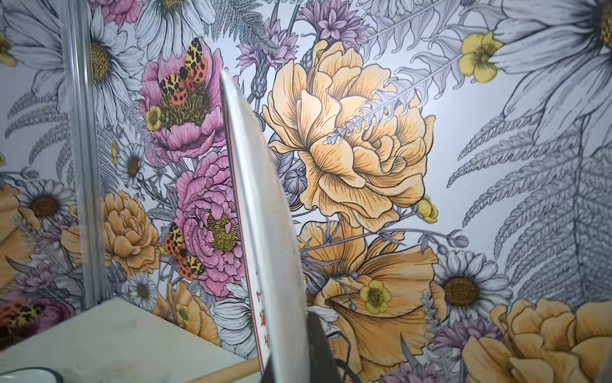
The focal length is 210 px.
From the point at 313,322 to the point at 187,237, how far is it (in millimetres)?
586

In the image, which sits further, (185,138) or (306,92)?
(185,138)

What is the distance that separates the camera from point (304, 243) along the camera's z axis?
46.4cm

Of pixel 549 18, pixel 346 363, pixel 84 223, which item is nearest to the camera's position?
pixel 549 18

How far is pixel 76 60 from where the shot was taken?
59.6cm

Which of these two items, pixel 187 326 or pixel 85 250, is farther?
pixel 85 250

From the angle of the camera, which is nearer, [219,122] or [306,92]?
[306,92]

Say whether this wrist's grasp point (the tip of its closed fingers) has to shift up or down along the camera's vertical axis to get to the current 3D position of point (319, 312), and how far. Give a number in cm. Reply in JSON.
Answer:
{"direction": "down", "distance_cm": 17.5}

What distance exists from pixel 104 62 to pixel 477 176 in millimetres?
933

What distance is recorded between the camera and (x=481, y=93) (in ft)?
1.092

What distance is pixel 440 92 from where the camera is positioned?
0.351 meters

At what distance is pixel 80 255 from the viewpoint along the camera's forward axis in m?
0.680

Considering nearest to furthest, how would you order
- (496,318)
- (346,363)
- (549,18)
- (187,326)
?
1. (549,18)
2. (496,318)
3. (346,363)
4. (187,326)

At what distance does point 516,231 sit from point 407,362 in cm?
29.4

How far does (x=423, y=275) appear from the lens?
1.283 ft

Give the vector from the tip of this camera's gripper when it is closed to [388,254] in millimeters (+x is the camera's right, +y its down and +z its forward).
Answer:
(170, 41, 313)

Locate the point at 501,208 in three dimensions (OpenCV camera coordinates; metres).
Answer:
(0.321, 0.007, 0.340)

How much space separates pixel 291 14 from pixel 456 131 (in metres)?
0.367

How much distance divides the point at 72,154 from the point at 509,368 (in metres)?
1.127

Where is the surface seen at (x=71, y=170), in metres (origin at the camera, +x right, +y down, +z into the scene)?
(-0.672, -0.091, 0.630)

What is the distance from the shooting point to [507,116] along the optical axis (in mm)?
325

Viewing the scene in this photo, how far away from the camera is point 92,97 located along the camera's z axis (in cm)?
63.4

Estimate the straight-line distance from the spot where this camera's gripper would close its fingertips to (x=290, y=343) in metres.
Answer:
0.028

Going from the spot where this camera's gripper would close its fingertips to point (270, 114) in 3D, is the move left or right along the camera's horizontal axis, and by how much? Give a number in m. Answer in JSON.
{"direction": "left", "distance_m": 0.063}

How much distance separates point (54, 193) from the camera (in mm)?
602

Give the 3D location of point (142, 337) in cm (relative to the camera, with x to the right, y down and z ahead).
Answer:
(-43.0, 34.0, 58.1)

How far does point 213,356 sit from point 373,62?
715mm
